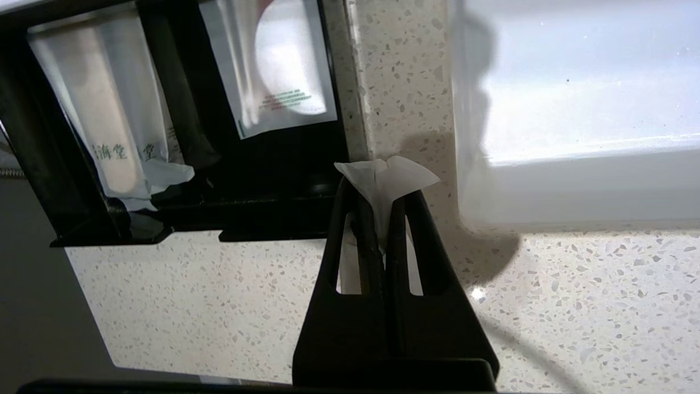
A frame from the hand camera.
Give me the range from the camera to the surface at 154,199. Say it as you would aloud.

twenty-four centimetres

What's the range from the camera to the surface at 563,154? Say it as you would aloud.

thirty centimetres

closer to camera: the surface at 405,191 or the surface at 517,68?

the surface at 405,191

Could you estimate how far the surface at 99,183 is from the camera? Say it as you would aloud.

twenty-six centimetres

